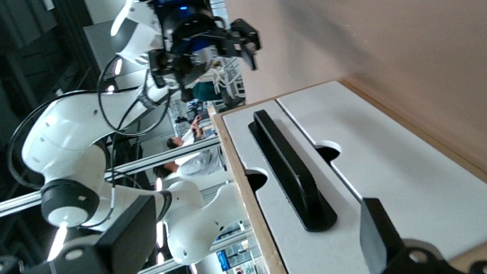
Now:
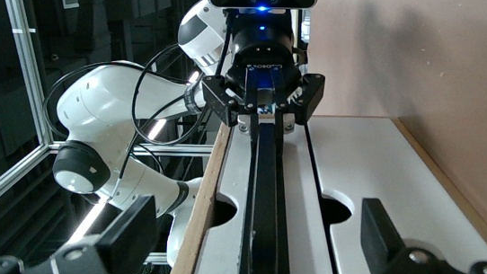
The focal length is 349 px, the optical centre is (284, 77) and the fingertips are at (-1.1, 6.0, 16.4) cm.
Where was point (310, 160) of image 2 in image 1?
[295, 126]
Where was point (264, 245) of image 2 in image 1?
[307, 179]
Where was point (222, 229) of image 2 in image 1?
[264, 188]
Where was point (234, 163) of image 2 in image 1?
[243, 147]
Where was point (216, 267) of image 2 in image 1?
[275, 208]
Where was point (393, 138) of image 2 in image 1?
[345, 95]
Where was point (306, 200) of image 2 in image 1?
[308, 152]
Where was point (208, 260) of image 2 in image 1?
[268, 207]
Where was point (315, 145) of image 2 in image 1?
[293, 115]
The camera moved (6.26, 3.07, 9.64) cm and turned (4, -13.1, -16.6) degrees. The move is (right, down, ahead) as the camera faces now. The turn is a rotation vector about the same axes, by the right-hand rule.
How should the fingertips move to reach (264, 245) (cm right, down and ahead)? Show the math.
Same point in image 1: (307, 179)
Lens distortion: small
Without the rotation = (307, 179) rotated by (-4, 13.1, 16.6) degrees = (354, 224)
Parallax in x = 354 - 264 = 90 px
Pixels from centre = 354 - 284 = 70 px
Depth = (focal length * move right - pixels from centre * move ahead) / parallax = (349 * 6.26 - 70 * 9.64) / 90 = (2184.74 - 674.8) / 90 = 1509.94 / 90 = 16.8 cm
Right of the camera = (x - centre x) * depth / focal length = (264 - 284) * 16.8 / 349 = -1.0 cm
Down from the camera = (y - centre y) * depth / focal length = (245 - 77) * 16.8 / 349 = 8.1 cm
From the fingertips = (right, down, depth) - fingertips = (-1.0, 8.1, 16.8) - (-1.1, 6.0, 16.4) = (0.1, 2.1, 0.4) cm
If I closed now, would that point be between the fingertips? no
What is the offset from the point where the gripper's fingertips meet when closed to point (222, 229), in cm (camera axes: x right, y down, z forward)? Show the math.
Same point in image 1: (264, 188)
Lens distortion: small
Without the rotation = (264, 188) rotated by (-4, 13.1, 16.6) degrees = (308, 216)
Parallax in x = 308 - 222 = 86 px
Pixels from centre = 308 - 284 = 24 px
Depth = (focal length * move right - pixels from centre * move ahead) / parallax = (349 * 6.26 - 24 * 9.64) / 86 = (2184.74 - 231.36) / 86 = 1953.38 / 86 = 22.7 cm
Right of the camera = (x - centre x) * depth / focal length = (222 - 284) * 22.7 / 349 = -4.0 cm
Down from the camera = (y - centre y) * depth / focal length = (229 - 77) * 22.7 / 349 = 9.9 cm
From the fingertips = (right, down, depth) - fingertips = (-4.0, 9.9, 22.7) - (-1.1, 6.0, 16.4) = (-2.9, 3.9, 6.3) cm
If I closed now, would that point be between the fingertips? no
